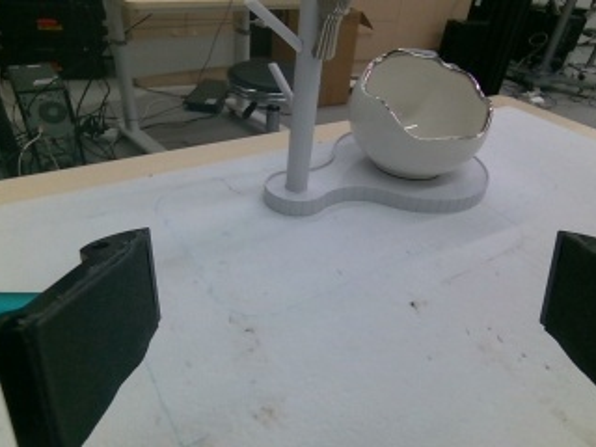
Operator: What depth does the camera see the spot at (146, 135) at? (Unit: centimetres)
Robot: 176.6cm
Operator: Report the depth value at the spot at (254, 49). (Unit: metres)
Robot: 2.618m
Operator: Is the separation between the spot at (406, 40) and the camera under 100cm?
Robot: nope
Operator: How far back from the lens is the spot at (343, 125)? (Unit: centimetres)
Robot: 58.5cm
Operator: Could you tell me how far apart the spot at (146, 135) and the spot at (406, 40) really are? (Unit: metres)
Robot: 2.230m
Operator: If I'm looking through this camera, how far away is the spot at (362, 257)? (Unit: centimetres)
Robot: 31.9cm
